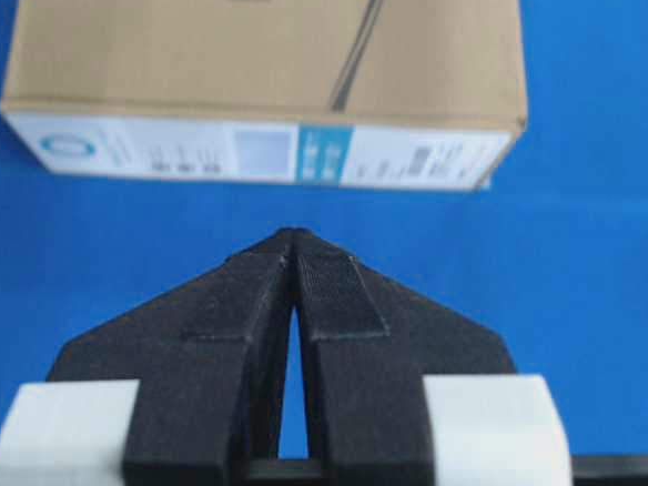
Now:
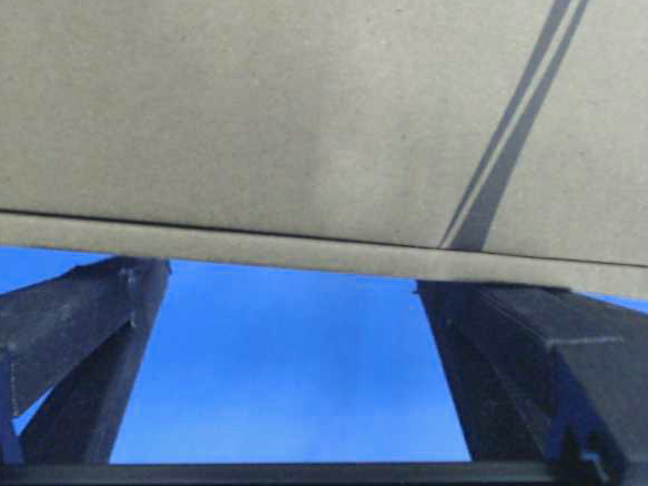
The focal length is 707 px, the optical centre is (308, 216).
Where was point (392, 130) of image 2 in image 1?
out of view
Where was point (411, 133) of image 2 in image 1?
out of view
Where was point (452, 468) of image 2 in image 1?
on the gripper
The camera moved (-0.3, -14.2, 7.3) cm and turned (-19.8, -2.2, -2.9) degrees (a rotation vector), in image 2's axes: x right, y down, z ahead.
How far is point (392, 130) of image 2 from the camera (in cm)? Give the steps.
In image 1: out of view, so can't triangulate
Estimated depth ≈ 11.1 cm
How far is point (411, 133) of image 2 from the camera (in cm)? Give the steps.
In image 1: out of view, so can't triangulate
Estimated depth ≈ 11.1 cm
